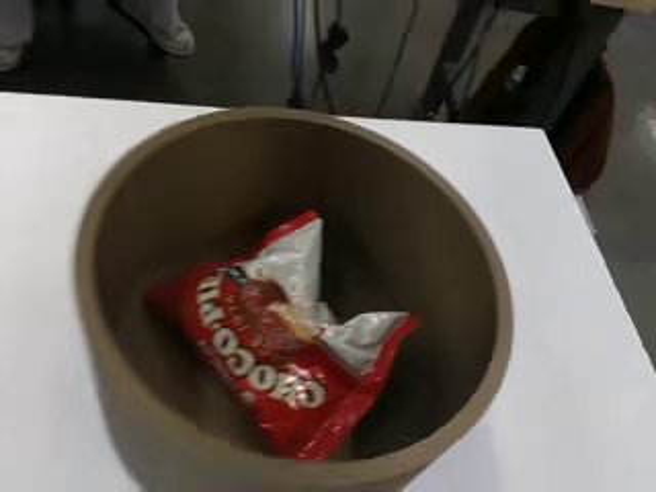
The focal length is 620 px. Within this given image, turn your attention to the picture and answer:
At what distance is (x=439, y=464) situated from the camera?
0.417 metres

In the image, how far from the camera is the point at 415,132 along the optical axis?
1.961ft

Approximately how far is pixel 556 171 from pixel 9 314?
491 mm

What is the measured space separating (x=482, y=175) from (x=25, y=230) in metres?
0.389

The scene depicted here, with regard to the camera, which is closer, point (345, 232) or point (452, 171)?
point (345, 232)

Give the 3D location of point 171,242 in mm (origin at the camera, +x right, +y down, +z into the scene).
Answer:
(-86, -2, 336)

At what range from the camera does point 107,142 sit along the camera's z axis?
0.506m

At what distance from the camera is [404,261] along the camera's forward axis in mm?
345

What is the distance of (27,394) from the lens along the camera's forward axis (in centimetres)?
38.4

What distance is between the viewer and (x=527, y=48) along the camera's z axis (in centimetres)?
136.6

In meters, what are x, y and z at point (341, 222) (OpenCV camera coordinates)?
(0.006, -0.014, 0.365)

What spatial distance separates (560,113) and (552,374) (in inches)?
42.09

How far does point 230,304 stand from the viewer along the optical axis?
325 millimetres

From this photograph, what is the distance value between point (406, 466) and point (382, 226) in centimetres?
16.5

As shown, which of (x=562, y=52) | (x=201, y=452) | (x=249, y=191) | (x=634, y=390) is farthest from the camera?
(x=562, y=52)

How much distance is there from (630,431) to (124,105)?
0.478 metres

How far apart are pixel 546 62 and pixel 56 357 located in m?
1.232

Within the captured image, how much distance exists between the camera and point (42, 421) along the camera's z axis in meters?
0.377

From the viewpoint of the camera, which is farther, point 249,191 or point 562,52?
point 562,52

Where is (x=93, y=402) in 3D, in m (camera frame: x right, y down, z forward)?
(-0.148, 0.098, 0.391)

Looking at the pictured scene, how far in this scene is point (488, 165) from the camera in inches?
23.44

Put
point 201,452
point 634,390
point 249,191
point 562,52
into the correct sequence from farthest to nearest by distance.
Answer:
point 562,52 → point 634,390 → point 249,191 → point 201,452

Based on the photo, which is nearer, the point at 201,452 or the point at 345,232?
the point at 201,452
